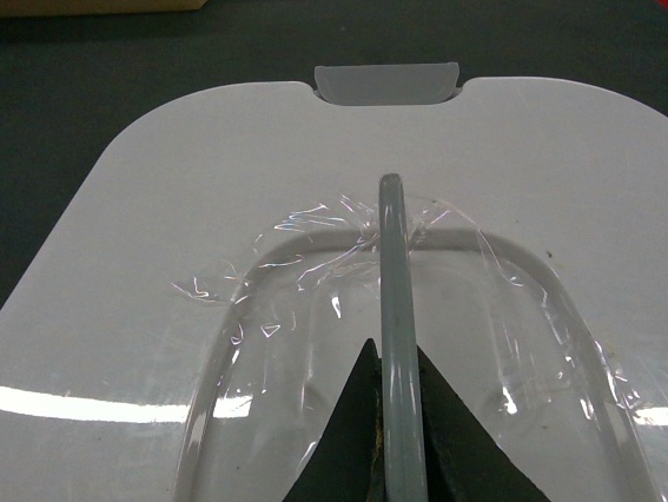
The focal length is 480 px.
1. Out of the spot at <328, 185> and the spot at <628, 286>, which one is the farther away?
The spot at <328, 185> is further.
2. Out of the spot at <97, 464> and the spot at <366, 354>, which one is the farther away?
The spot at <97, 464> is further.
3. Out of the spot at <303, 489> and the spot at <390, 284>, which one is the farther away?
The spot at <390, 284> is further.
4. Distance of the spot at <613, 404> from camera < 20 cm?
Yes.
